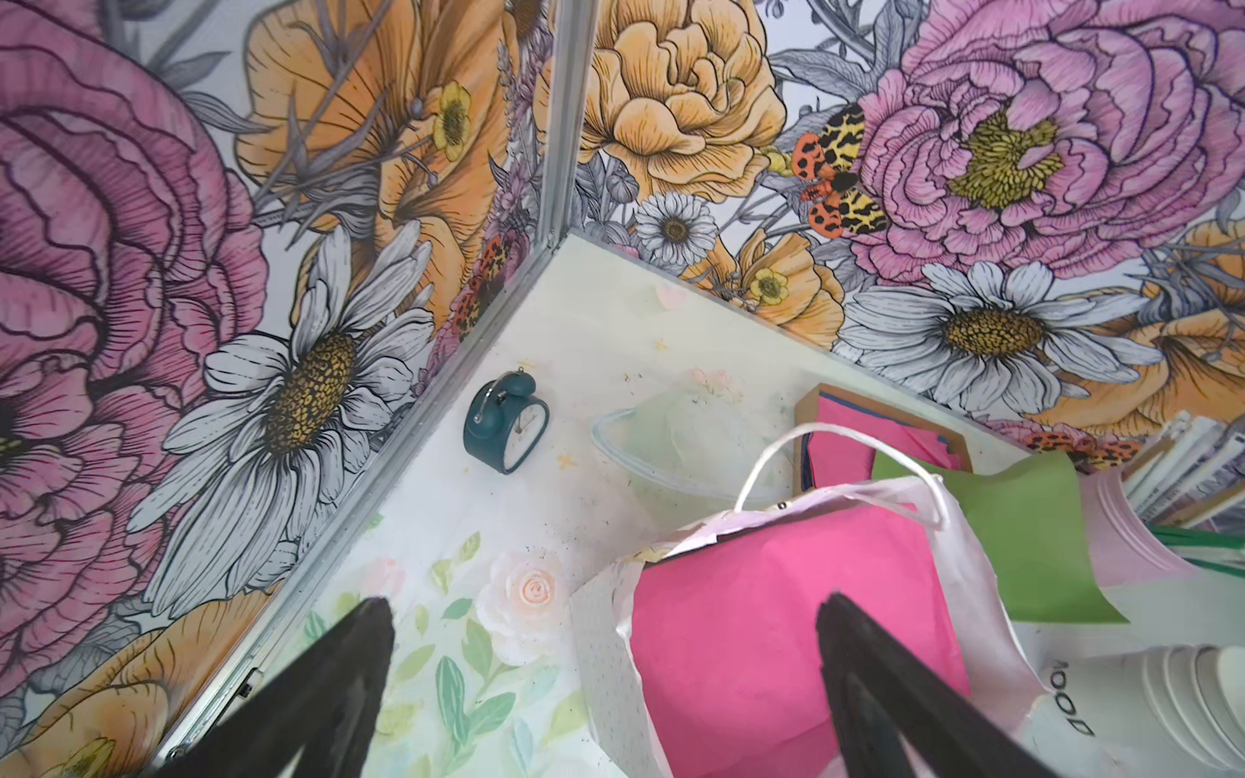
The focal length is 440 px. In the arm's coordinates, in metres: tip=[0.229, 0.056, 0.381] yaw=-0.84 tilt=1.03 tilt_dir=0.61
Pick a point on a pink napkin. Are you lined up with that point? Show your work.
Pink napkin: pixel (723, 636)
Where the gripper would land if lowered vertically: (536, 652)
Error right in the image ~ 0.099 m
Error up in the image ~ 0.004 m
Image right, in the arm's axes = (cos(yaw), sin(yaw)) = (cos(-0.84), sin(-0.84)) = (0.667, -0.745)
Image up, in the arm's axes = (-sin(yaw), cos(yaw)) = (0.745, 0.667)
Move = error right * image right + error up * image up = 0.099 * (0.667, -0.745) + 0.004 * (0.745, 0.667) = (0.069, -0.071) m
Goal = tip + move = (0.229, 0.056) + (0.069, -0.071) = (0.298, -0.015) m
Length of the move = sqrt(0.069**2 + (-0.071)**2) = 0.099 m
Lined up (within 0.02 m)? 0.099 >= 0.02, so no
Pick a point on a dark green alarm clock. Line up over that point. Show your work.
Dark green alarm clock: pixel (508, 414)
Where the gripper would land if lowered vertically: (536, 652)
Error right in the image ~ -0.047 m
Error up in the image ~ 0.191 m
Image right, in the arm's axes = (cos(yaw), sin(yaw)) = (cos(-0.84), sin(-0.84)) = (0.667, -0.745)
Image up, in the arm's axes = (-sin(yaw), cos(yaw)) = (0.745, 0.667)
Move = error right * image right + error up * image up = -0.047 * (0.667, -0.745) + 0.191 * (0.745, 0.667) = (0.111, 0.162) m
Goal = tip + move = (0.229, 0.056) + (0.111, 0.162) = (0.340, 0.218) m
Length of the move = sqrt(0.111**2 + 0.162**2) = 0.196 m
Lined up before the move (within 0.02 m)? 0.196 >= 0.02, so no
